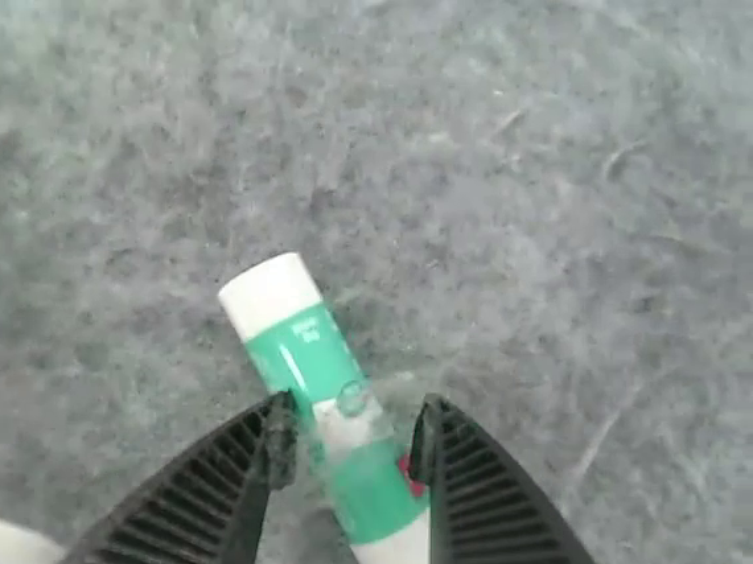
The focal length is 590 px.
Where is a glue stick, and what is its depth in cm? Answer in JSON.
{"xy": [272, 303], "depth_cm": 12.7}
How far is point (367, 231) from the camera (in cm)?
14.6
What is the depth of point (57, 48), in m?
0.150
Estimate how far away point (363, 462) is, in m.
0.121
